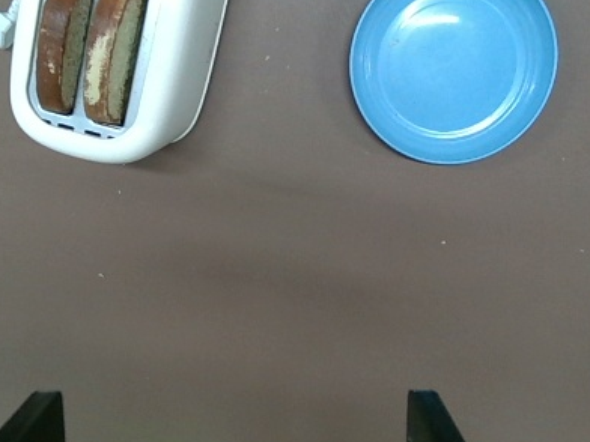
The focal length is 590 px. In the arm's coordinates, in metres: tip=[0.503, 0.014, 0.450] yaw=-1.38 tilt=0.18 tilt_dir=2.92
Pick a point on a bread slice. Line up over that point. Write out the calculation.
Bread slice: pixel (60, 48)
Going straight down, the gripper lands at: (296, 130)
Gap right in the image ≈ -0.159 m
Gap up in the image ≈ 0.092 m
Image right, in the arm's axes = (cos(yaw), sin(yaw)) = (cos(-1.38), sin(-1.38)) = (0.190, -0.982)
Image up, in the arm's axes = (-sin(yaw), cos(yaw)) = (0.982, 0.190)
Move = gap right × image right + gap up × image up = -0.159 × (0.190, -0.982) + 0.092 × (0.982, 0.190) = (0.060, 0.174) m
New position = tip + move = (0.503, 0.014) + (0.060, 0.174) = (0.563, 0.188) m
Length of the move = √(0.060² + 0.174²) = 0.184 m
Lined up before moving (within 0.02 m)? 0.184 ≥ 0.02, so no
